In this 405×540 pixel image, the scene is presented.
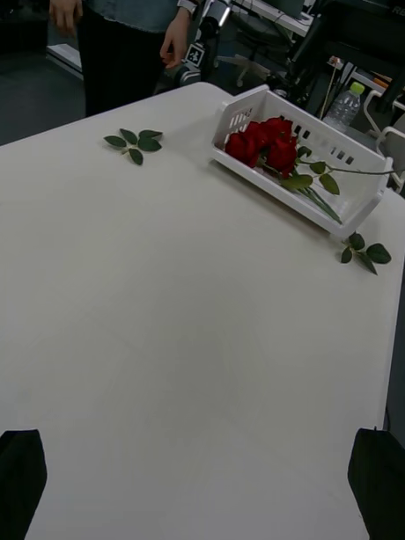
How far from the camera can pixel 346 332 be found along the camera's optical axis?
1.831 feet

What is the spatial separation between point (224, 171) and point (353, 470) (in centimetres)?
71.3

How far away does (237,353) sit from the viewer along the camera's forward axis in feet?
1.515

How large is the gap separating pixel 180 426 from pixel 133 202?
37.1cm

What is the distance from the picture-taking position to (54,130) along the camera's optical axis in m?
0.651

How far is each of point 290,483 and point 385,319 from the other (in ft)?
1.178

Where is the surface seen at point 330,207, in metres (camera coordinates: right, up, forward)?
(0.287, 0.140, 0.776)

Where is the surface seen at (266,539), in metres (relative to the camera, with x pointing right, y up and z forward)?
(0.062, -0.262, 0.333)

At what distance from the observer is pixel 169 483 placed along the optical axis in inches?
13.25

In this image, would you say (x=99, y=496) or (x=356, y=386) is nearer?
(x=99, y=496)

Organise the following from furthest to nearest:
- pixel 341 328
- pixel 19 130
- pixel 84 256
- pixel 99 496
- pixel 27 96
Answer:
pixel 27 96 > pixel 19 130 > pixel 341 328 > pixel 84 256 > pixel 99 496

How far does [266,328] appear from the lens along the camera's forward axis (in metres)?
0.506

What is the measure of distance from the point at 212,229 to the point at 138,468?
0.393 meters

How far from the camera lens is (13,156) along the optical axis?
0.569 metres

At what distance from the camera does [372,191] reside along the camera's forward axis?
0.707 meters

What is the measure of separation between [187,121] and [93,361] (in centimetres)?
67.0

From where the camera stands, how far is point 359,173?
842 mm

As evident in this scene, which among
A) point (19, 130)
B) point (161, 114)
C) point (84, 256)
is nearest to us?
point (84, 256)

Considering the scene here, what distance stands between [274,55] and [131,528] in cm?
437.3

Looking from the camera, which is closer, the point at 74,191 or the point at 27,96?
the point at 74,191

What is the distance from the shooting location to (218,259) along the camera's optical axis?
0.569m

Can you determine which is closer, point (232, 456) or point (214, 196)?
point (232, 456)

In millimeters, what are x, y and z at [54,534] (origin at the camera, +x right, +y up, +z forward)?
(-124, -222, 285)
